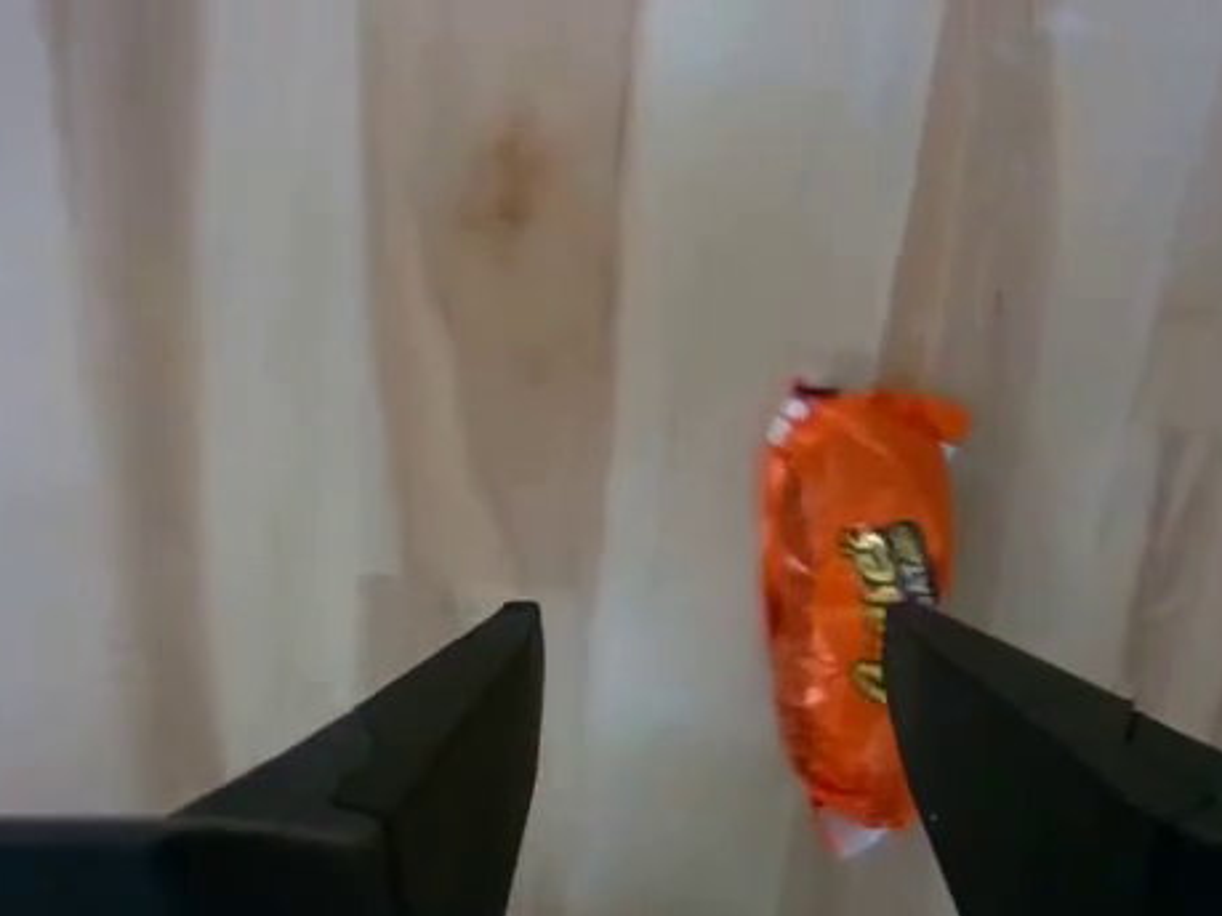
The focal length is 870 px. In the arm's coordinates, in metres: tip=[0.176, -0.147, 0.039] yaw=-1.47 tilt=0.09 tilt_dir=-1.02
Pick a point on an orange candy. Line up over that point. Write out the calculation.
Orange candy: pixel (853, 469)
Spot straight below the gripper: (675, 515)
Error right in the picture ≈ 0.026 m
Error up in the picture ≈ 0.012 m
Picture right, in the arm's axes = (cos(yaw), sin(yaw)) = (cos(-1.47), sin(-1.47)) = (0.101, -0.995)
Picture up, in the arm's axes = (-sin(yaw), cos(yaw)) = (0.995, 0.101)
Move = error right × picture right + error up × picture up = 0.026 × (0.101, -0.995) + 0.012 × (0.995, 0.101) = (0.015, -0.025) m
Goal = tip + move = (0.176, -0.147) + (0.015, -0.025) = (0.191, -0.172) m
Length of the move = √(0.015² + (-0.025)²) = 0.029 m
Lined up already (within 0.02 m)? 0.029 ≥ 0.02, so no
